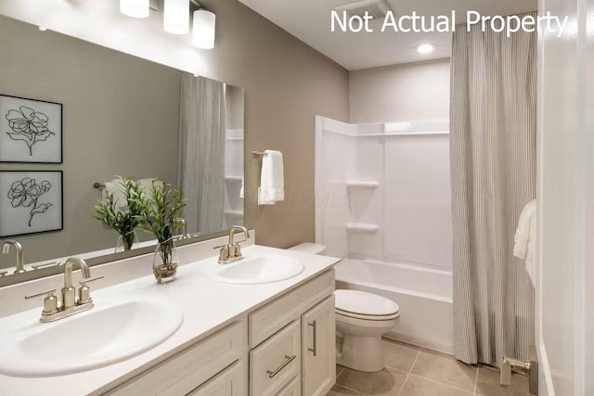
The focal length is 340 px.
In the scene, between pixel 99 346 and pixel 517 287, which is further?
pixel 517 287

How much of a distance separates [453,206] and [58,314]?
7.68ft

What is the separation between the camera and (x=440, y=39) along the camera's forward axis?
2666mm

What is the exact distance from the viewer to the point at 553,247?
1.76ft

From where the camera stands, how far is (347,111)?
11.7ft

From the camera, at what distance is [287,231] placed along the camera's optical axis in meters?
2.62

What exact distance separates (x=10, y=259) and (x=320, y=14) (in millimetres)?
2118

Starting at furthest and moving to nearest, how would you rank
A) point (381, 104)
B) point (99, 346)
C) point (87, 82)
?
1. point (381, 104)
2. point (87, 82)
3. point (99, 346)

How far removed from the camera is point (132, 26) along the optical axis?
152 centimetres

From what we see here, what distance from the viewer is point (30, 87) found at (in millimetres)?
1201

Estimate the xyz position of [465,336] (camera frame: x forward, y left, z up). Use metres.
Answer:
(2.38, -1.18, -0.97)

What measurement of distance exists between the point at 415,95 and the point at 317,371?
262 centimetres

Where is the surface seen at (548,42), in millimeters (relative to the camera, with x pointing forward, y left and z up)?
(588, -436, 270)

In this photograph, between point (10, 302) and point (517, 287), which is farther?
point (517, 287)

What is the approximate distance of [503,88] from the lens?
2.28 meters

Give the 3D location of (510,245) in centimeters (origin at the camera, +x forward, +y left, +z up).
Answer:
(233, -146, -32)

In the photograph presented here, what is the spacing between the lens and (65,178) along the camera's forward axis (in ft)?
4.27

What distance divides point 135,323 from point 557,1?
55.1 inches

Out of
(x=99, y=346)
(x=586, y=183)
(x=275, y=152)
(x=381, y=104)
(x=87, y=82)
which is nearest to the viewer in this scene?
(x=586, y=183)

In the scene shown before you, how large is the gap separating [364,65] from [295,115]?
115cm

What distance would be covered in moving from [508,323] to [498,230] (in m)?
0.64

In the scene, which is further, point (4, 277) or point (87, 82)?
point (87, 82)

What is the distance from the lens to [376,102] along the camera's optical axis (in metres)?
3.45
